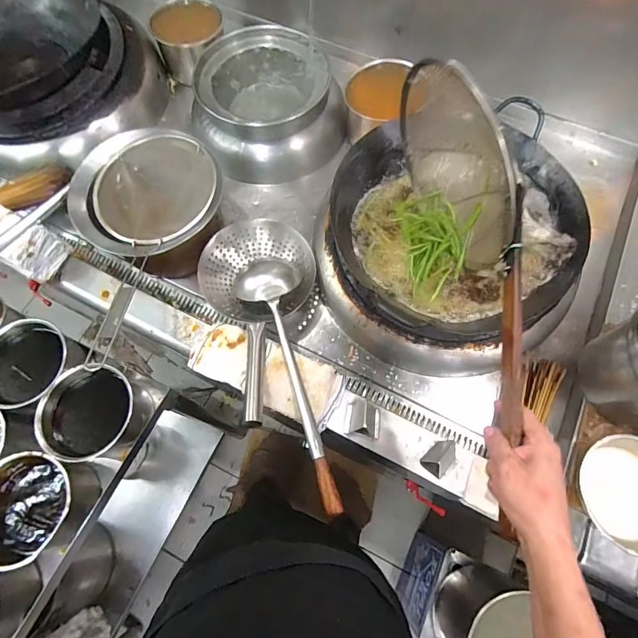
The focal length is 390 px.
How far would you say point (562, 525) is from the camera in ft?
1.16

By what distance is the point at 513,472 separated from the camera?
382 mm

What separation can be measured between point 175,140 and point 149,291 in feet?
1.04

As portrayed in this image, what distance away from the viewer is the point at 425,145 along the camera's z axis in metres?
0.65

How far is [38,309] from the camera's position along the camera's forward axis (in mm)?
1636

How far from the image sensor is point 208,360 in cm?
73.4

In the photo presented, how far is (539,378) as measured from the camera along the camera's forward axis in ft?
2.34

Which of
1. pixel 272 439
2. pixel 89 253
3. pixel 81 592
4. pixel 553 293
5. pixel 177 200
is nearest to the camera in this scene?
pixel 553 293

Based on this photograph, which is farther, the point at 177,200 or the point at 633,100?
the point at 633,100

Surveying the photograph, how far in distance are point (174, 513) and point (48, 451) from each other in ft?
2.10

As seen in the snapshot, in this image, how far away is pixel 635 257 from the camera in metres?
0.83

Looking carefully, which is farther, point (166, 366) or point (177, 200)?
point (166, 366)

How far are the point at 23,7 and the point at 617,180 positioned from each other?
1517 millimetres

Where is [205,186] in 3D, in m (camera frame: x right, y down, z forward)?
(-0.222, -0.259, 0.764)

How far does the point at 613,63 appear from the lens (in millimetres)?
856

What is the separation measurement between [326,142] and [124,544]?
1.21 m

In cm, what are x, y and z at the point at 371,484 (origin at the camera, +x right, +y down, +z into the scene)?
(17.9, 56.7, 134.3)

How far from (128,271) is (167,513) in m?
0.70

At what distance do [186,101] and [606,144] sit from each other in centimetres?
109.8

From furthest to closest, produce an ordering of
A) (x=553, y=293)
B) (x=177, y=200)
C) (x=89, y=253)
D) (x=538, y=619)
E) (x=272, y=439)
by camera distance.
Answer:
(x=272, y=439), (x=89, y=253), (x=177, y=200), (x=553, y=293), (x=538, y=619)

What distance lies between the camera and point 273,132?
95.1 centimetres

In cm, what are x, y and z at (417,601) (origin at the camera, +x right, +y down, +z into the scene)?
(26.1, 74.6, 103.2)

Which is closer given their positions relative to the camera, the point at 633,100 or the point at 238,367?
the point at 238,367
